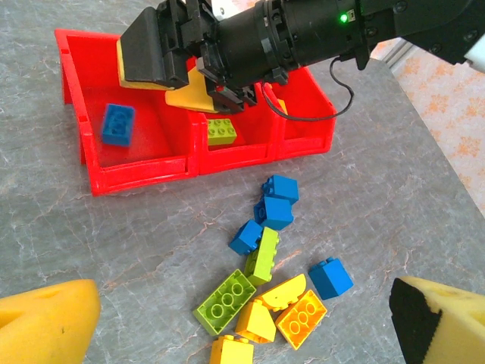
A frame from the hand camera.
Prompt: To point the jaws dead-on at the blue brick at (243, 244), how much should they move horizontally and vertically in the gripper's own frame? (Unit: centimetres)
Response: Move 0.1 cm right and 14.2 cm down.

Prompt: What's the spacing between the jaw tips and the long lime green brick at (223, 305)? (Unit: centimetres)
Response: My estimate: 23.1 cm.

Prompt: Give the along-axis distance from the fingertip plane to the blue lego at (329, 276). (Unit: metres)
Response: Still 0.211 m.

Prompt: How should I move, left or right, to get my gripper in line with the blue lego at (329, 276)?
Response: Looks like right.

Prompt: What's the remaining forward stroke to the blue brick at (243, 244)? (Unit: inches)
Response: 8.3 in or so.

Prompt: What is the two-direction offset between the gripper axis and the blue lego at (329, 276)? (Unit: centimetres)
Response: Move 10.7 cm right and 19.1 cm down.

